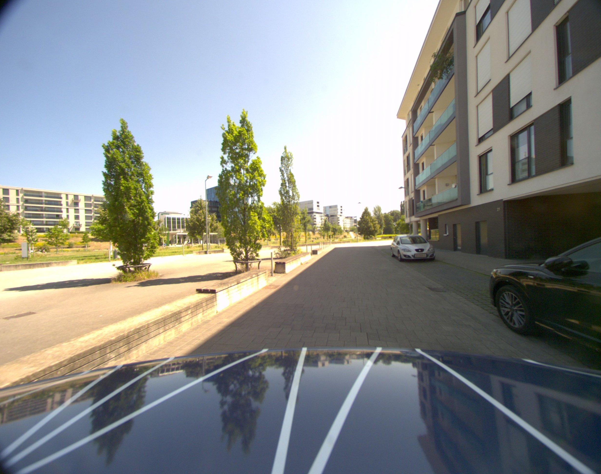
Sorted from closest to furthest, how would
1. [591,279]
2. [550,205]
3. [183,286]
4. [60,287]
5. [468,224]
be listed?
[591,279], [183,286], [60,287], [550,205], [468,224]

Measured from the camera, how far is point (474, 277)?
749 centimetres

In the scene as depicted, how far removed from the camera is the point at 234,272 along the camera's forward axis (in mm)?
9892

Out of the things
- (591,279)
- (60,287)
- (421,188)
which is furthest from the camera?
(421,188)

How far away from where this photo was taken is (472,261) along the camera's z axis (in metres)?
10.8

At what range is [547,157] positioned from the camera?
822 centimetres

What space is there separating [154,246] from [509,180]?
16.6 meters

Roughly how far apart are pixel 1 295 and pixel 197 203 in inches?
963

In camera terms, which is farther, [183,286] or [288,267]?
[288,267]

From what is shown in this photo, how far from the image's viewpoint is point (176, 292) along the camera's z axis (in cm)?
758

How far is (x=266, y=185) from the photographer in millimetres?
9586

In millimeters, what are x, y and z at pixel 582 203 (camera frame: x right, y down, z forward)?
(12688, -1499, 9694)

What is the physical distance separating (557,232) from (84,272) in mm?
24336

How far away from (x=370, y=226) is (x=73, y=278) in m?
49.3

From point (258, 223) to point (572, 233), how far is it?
46.7 ft

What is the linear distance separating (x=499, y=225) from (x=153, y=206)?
1670cm

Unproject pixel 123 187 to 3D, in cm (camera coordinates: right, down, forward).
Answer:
(-724, -204, 918)

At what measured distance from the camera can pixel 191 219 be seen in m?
30.5

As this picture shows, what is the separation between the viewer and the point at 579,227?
9749 mm

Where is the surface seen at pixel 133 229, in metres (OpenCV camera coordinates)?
(-7.38, -0.34, 9.88)

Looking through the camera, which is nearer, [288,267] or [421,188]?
[288,267]

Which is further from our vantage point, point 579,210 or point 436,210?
point 436,210

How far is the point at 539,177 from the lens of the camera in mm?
8391
